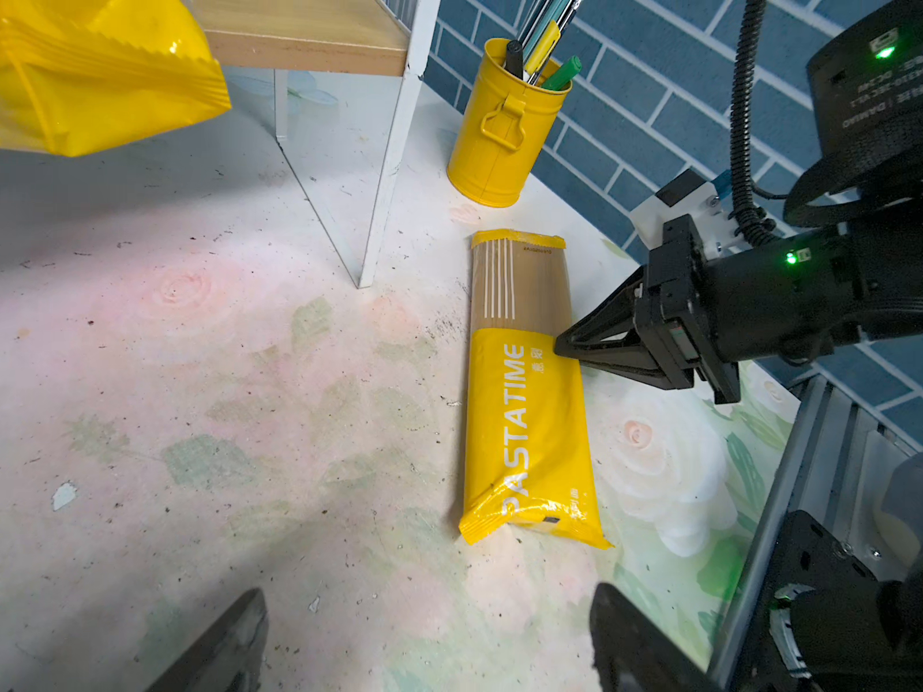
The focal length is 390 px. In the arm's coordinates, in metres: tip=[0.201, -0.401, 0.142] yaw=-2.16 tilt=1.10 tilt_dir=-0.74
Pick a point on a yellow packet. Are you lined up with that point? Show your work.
Yellow packet: pixel (527, 452)
Spot straight below the gripper: (347, 641)
Gap right in the picture ~ 0.095 m
Gap up in the picture ~ 0.091 m
Picture right, in the arm's axes = (cos(yaw), sin(yaw)) = (cos(-2.16), sin(-2.16)) = (-0.556, -0.831)
Picture up, in the arm's axes = (-sin(yaw), cos(yaw)) = (0.831, -0.556)
Move = gap right * picture right + gap up * picture up = 0.095 * (-0.556, -0.831) + 0.091 * (0.831, -0.556) = (0.023, -0.130) m
Target = tip + move = (0.201, -0.401) + (0.023, -0.130) = (0.224, -0.531) m
Distance to move = sqrt(0.023**2 + (-0.130)**2) = 0.132 m
Lined up (within 0.02 m)? 0.132 >= 0.02, so no
